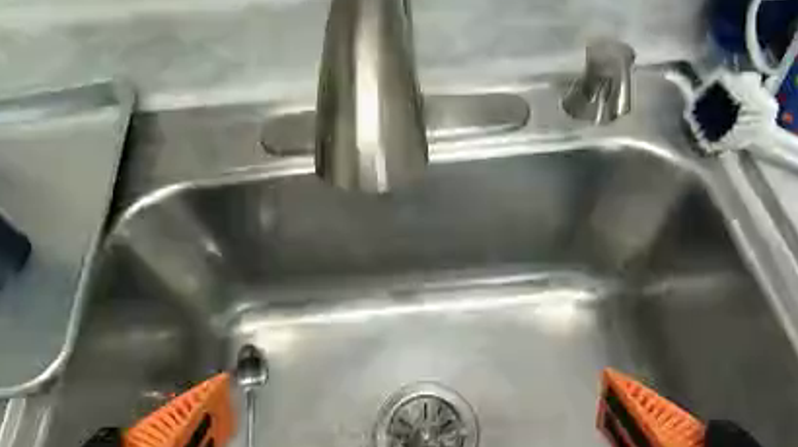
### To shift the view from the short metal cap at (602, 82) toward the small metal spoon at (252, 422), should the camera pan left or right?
left

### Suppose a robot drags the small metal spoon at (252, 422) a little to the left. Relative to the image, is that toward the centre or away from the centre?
away from the centre

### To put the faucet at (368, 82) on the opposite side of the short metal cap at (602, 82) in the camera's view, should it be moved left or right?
right

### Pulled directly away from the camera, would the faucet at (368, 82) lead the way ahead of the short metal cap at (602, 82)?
no

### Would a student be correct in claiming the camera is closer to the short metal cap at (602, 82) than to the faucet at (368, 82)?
no

